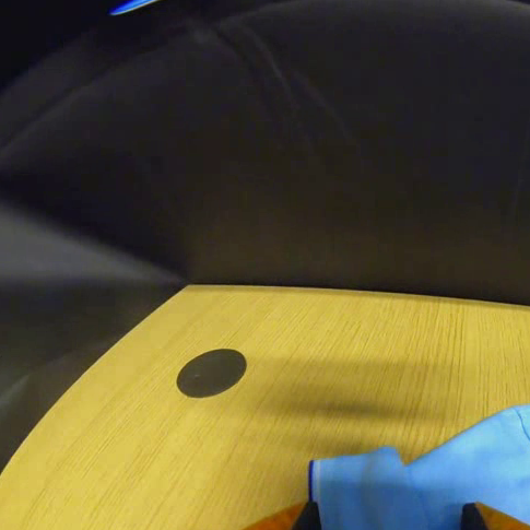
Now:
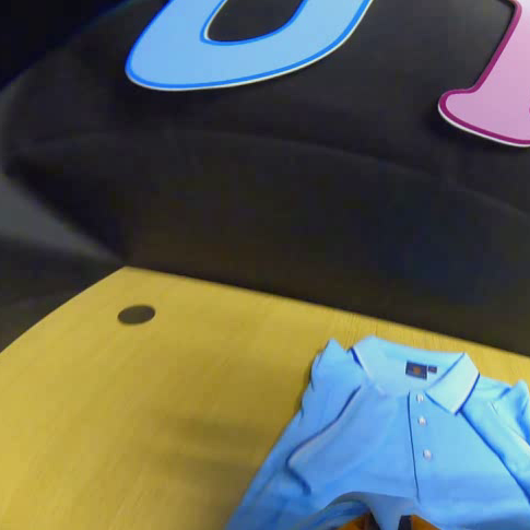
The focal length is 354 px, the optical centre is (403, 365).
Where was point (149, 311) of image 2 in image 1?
[214, 357]
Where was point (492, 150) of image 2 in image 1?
out of view
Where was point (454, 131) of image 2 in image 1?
out of view
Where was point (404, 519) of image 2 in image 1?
on the gripper
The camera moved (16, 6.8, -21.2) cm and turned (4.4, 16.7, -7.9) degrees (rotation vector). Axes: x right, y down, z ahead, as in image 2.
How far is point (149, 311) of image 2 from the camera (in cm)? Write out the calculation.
In image 1: (214, 357)
Lens distortion: too large to triangulate
Estimated depth ≈ 37.6 cm
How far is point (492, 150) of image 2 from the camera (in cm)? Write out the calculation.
In image 1: out of view, so can't triangulate
Estimated depth ≈ 29.7 cm
